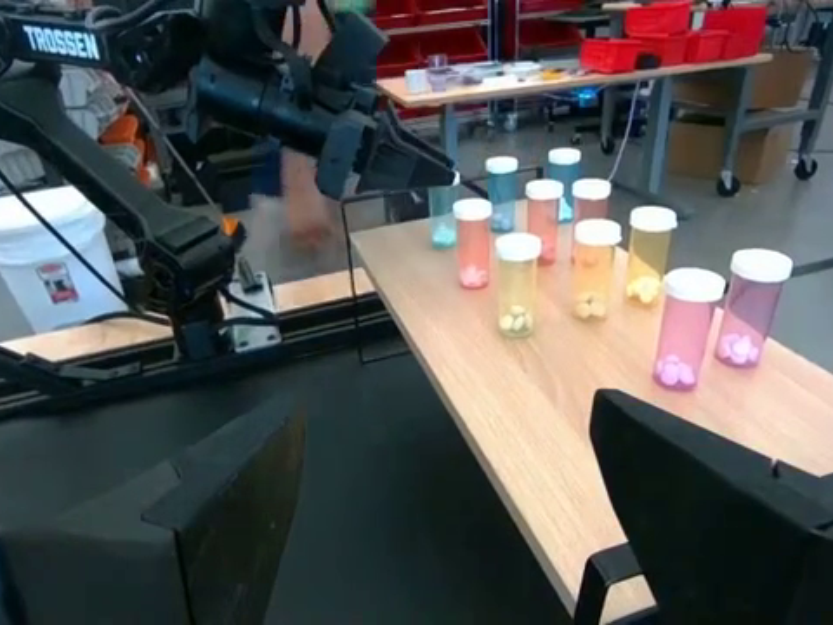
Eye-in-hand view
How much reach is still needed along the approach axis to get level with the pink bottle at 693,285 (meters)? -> 0.167
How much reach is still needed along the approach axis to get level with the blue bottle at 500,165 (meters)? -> 0.387
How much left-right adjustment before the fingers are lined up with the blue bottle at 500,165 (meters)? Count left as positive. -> -0.079
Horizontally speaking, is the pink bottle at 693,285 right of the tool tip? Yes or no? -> yes
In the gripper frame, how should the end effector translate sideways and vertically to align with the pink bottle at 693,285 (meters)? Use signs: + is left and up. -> [-0.137, -0.027]
